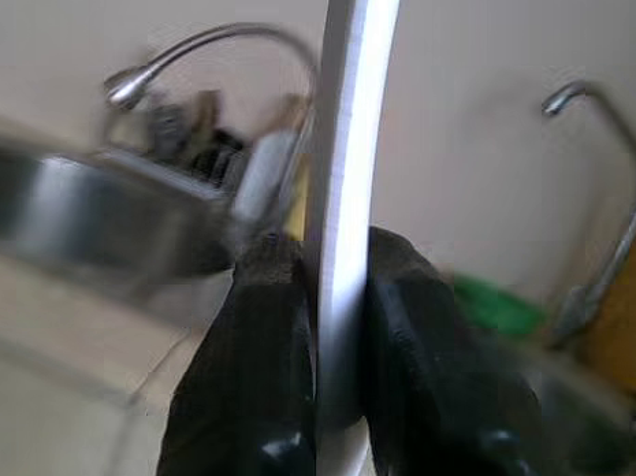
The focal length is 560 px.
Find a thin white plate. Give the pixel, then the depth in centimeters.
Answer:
(359, 97), 7.2 centimeters

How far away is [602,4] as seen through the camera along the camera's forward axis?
842 millimetres

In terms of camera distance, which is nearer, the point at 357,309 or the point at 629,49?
the point at 357,309

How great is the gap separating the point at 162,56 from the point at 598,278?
676mm

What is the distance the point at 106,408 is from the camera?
0.831 ft

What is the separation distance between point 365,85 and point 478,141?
2.603 feet

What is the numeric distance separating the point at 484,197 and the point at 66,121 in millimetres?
651

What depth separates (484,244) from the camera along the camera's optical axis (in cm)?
84.2

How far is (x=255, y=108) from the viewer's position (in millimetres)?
800

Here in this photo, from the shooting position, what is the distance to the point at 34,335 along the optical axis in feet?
0.825

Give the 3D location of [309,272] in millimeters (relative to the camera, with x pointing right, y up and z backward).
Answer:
(-1, -5, -78)

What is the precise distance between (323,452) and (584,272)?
852 mm

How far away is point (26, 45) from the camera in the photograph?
2.681ft

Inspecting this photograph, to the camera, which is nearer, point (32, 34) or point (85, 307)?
point (85, 307)

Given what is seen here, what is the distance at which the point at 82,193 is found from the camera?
70.7 centimetres

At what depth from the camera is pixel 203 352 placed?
0.216 feet

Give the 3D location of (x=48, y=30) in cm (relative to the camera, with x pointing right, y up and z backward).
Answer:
(-41.8, 32.1, -81.1)

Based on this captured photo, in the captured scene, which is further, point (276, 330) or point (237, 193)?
point (237, 193)
